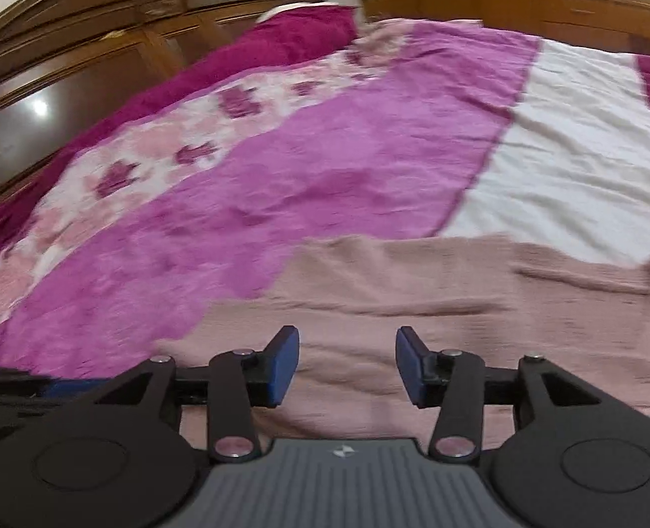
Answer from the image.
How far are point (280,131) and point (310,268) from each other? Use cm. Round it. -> Around 42 cm, point to point.
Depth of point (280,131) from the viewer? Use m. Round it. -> Roughly 0.65 m.
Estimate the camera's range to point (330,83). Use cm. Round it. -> Around 93 cm.
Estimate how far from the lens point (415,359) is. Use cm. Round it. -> Close to 10 cm.
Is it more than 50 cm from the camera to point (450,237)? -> No
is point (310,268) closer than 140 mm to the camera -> No
